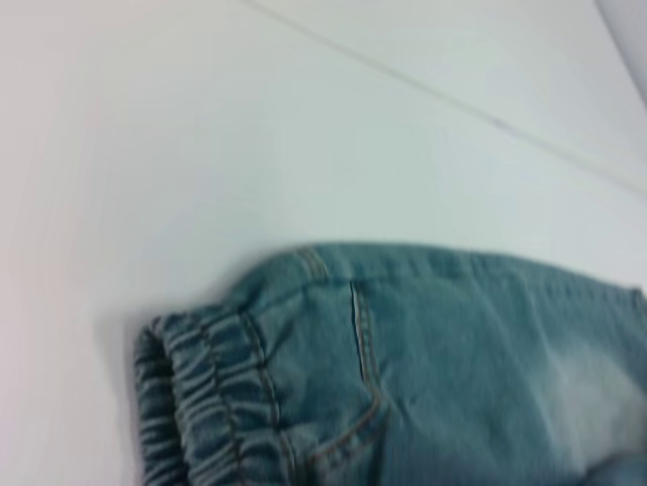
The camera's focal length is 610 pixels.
Seen from the camera, the spot at 475,156 lies further off than the spot at 413,319 by about 0.149 metres.
By my estimate, the spot at 165,49 is 0.309 metres from the camera.
The camera depth at the spot at 183,274 is 0.257 metres.
The distance from the camera to the spot at 450,472 comes out to 0.292 metres.
The spot at 572,175 sits 0.602 metres from the camera.
The Euclidean distance from the spot at 475,156 to the spot at 183,274 measures 0.300 metres.
